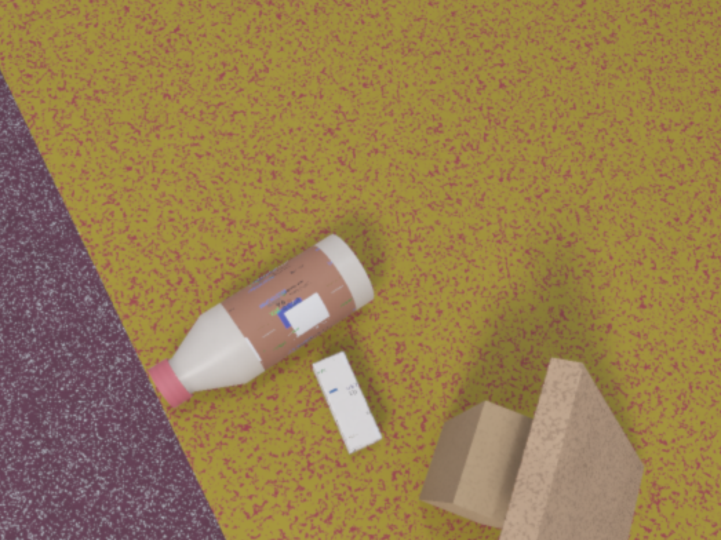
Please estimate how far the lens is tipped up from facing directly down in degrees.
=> 21
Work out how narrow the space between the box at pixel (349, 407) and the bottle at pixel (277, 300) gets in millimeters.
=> 14
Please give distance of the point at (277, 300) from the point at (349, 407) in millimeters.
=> 84
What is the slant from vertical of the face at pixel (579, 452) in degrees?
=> 36
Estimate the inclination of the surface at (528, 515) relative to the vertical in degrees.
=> 54
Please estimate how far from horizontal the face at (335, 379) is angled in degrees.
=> 0
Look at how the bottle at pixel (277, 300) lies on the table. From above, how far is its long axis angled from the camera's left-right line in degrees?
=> 35
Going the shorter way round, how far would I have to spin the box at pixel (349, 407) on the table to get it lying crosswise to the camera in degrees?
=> 66
